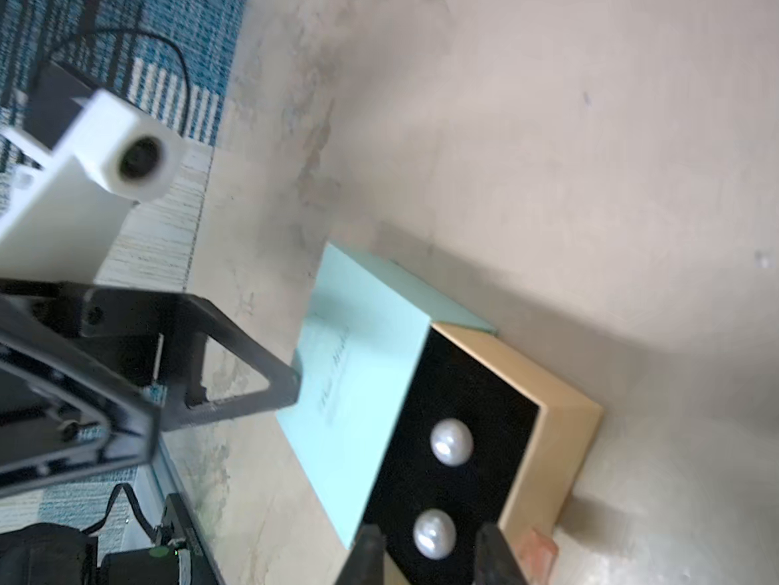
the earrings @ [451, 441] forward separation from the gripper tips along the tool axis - 2 in
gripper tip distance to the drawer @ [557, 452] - 2 in
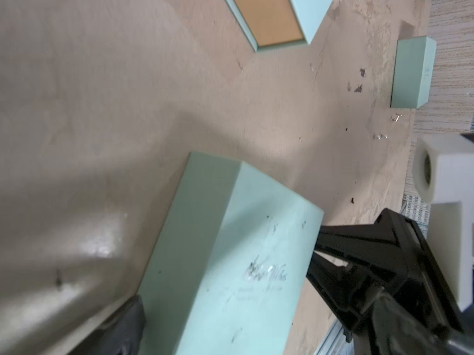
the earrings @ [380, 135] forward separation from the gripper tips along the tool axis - 10 in
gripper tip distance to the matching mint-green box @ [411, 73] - 14 in
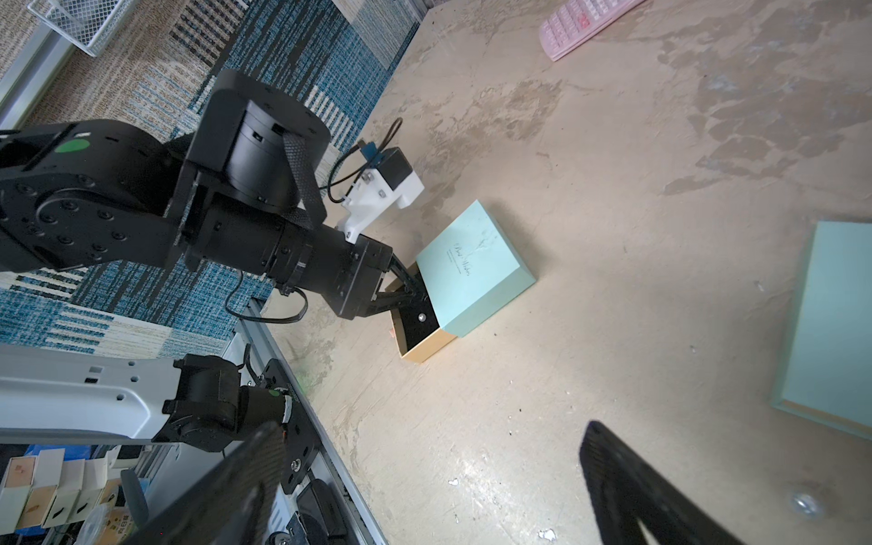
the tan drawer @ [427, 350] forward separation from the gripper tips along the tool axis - 8 in
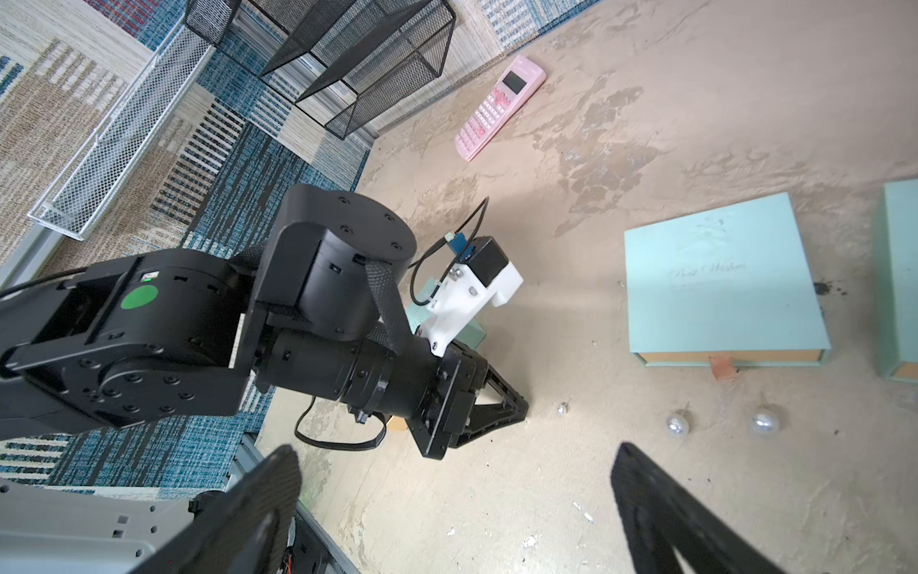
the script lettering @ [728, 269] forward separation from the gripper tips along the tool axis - 5 in
